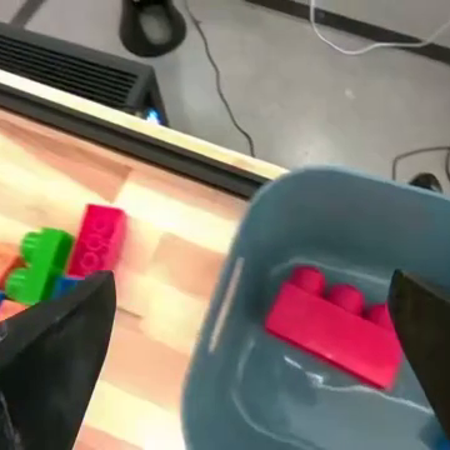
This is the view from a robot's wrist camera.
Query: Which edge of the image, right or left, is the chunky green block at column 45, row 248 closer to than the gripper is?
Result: left
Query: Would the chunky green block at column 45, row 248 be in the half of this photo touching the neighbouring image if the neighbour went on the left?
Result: yes
